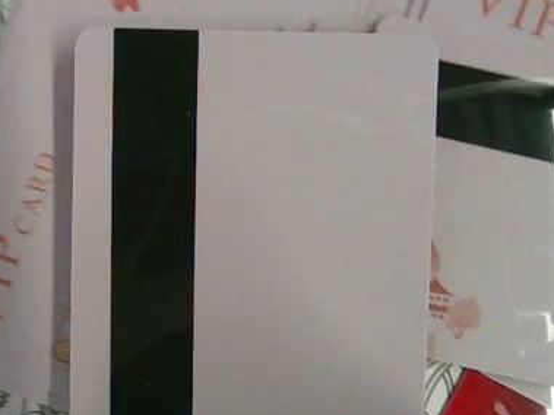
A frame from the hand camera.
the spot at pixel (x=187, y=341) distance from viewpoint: 10 centimetres
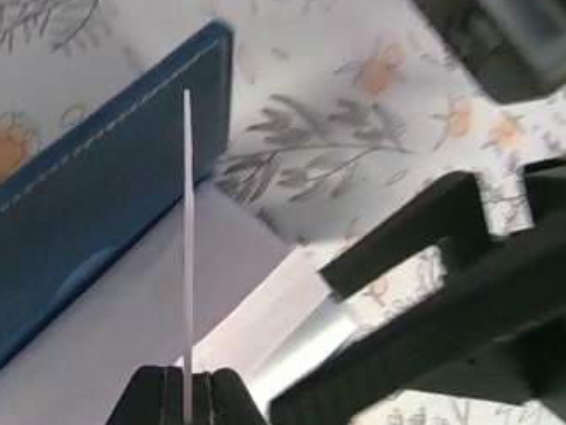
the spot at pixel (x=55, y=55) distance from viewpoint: 20 centimetres
